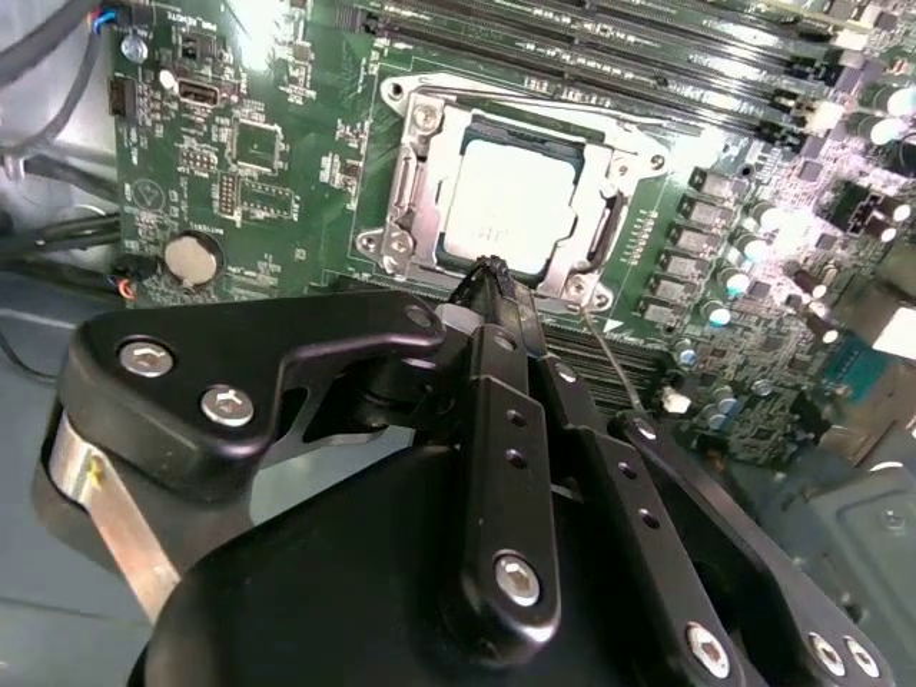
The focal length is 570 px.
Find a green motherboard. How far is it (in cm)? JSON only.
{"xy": [713, 146], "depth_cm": 19.7}
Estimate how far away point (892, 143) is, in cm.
19.4
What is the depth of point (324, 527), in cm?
6.9
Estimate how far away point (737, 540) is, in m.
0.098
